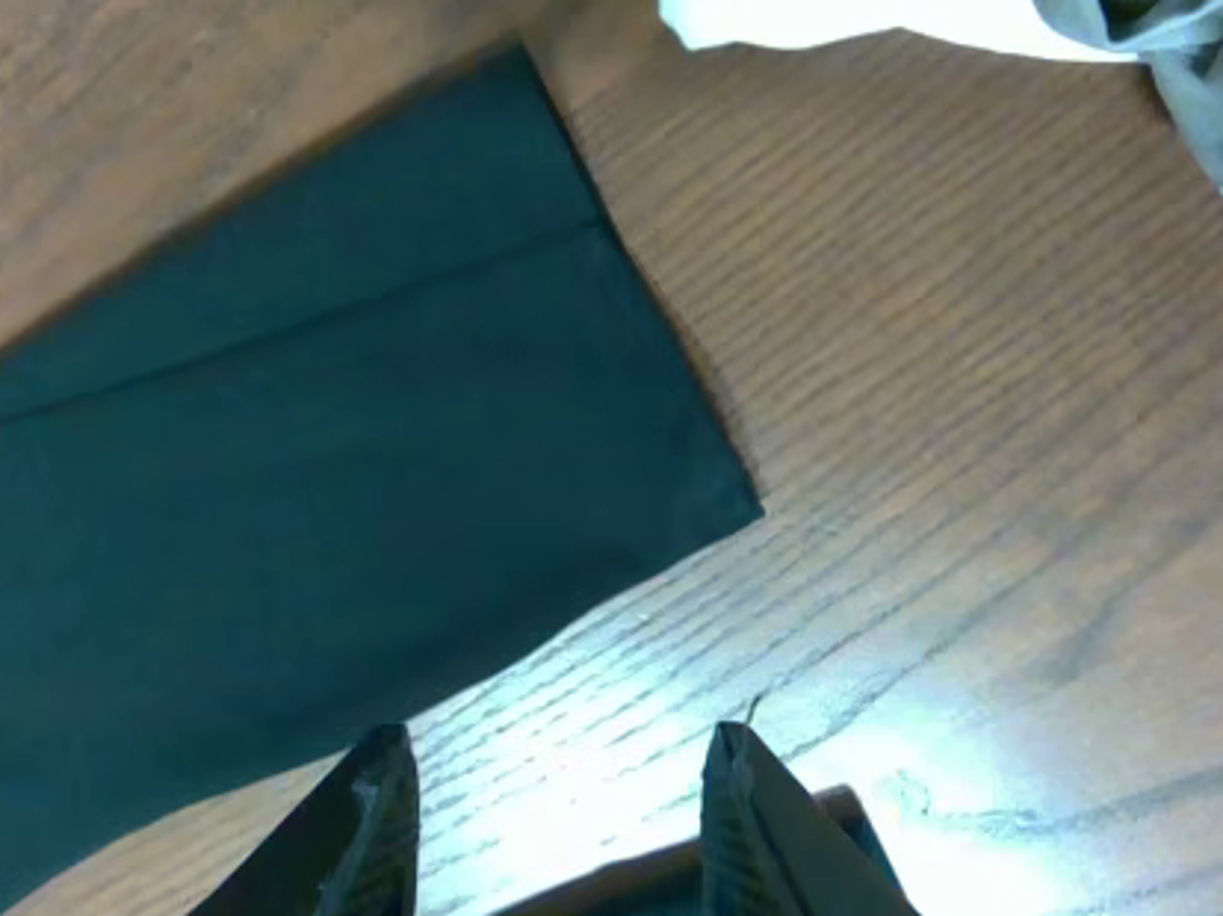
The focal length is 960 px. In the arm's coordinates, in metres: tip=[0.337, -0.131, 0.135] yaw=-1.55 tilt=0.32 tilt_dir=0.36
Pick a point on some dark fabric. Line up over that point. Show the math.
Dark fabric: at (350, 447)
Spot straight below the gripper: (629, 517)
Error right in the picture ~ -0.072 m
Error up in the picture ~ 0.016 m
Picture right, in the arm's axes = (cos(yaw), sin(yaw)) = (cos(-1.55), sin(-1.55)) = (0.021, -1.000)
Picture up, in the arm's axes = (-sin(yaw), cos(yaw)) = (1.000, 0.021)
Move = error right * picture right + error up * picture up = -0.072 * (0.021, -1.000) + 0.016 * (1.000, 0.021) = (0.014, 0.072) m
New position = tip + move = (0.337, -0.131) + (0.014, 0.072) = (0.351, -0.059) m
Length of the move = sqrt(0.014**2 + 0.072**2) = 0.073 m
Already lined up (within 0.02 m)? 0.073 >= 0.02, so no
